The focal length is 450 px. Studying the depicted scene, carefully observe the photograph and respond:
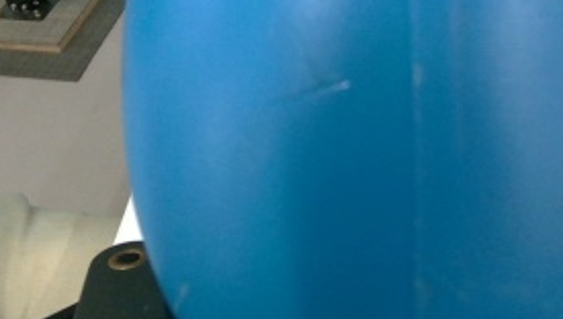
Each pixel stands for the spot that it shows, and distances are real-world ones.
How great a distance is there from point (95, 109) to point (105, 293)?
4.295 feet

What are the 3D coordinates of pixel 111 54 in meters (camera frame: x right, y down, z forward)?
(-0.531, -0.332, 1.424)

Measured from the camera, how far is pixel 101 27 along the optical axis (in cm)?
151.8

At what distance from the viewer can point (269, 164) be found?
0.161 feet

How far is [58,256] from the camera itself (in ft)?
1.251

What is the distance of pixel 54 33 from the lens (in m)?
1.489

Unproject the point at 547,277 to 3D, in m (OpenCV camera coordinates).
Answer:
(0.031, 0.014, 0.050)

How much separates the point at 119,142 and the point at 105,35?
0.488 m

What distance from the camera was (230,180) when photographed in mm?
52

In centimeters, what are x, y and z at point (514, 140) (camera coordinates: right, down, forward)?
(2.5, -0.2, 4.6)

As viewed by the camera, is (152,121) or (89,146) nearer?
(152,121)

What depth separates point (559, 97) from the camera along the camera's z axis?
0.150 feet

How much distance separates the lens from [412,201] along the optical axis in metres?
0.047

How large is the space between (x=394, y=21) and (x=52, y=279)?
40.1cm

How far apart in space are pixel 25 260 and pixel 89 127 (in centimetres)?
92.7

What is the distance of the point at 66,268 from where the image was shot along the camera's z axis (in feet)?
1.241

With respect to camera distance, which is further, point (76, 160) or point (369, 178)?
point (76, 160)

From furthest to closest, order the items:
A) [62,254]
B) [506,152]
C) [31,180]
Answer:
[31,180], [62,254], [506,152]

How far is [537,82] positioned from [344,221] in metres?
0.025

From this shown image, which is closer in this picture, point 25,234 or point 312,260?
point 312,260

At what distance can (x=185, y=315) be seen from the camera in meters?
0.065

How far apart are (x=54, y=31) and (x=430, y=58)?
1.688 meters

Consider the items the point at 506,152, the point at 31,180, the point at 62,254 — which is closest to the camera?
the point at 506,152
